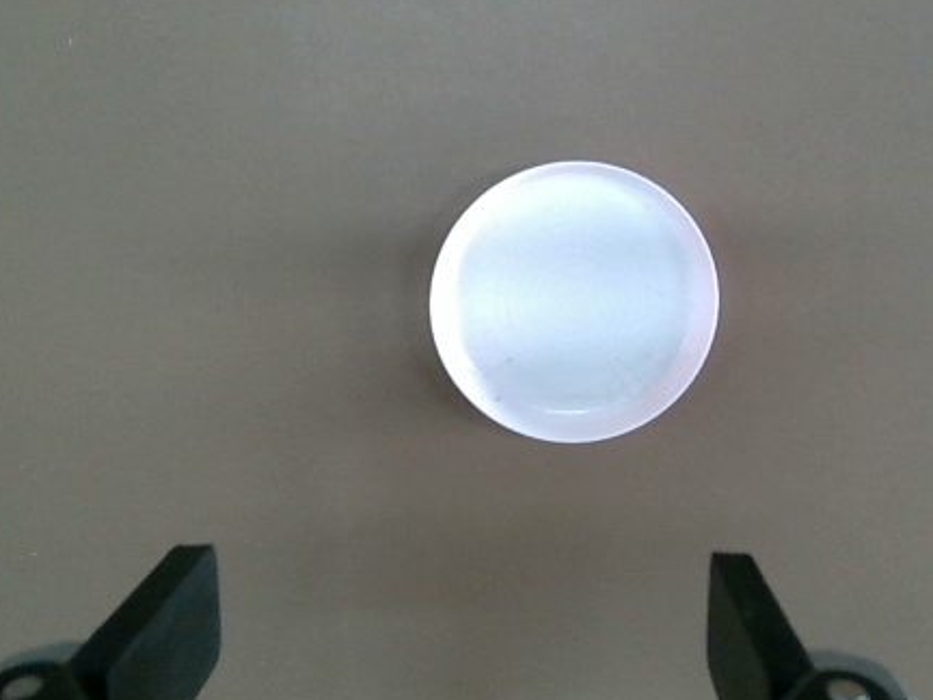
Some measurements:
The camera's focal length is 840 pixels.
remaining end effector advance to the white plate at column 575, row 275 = 38.8 cm
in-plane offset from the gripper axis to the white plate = 4.7 cm right, 0.9 cm up
